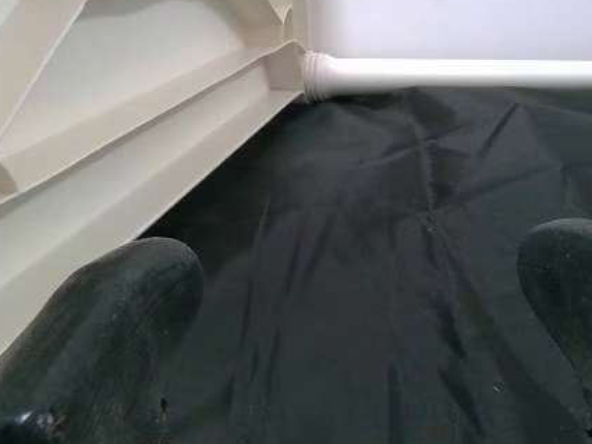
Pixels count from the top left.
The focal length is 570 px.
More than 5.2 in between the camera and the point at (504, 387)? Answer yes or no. Yes.
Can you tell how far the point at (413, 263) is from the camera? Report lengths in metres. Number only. 0.254
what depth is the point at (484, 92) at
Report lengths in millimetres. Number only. 526
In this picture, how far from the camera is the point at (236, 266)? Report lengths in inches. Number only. 10.4
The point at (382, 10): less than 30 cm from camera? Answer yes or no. No.
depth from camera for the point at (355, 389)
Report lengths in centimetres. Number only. 18.6
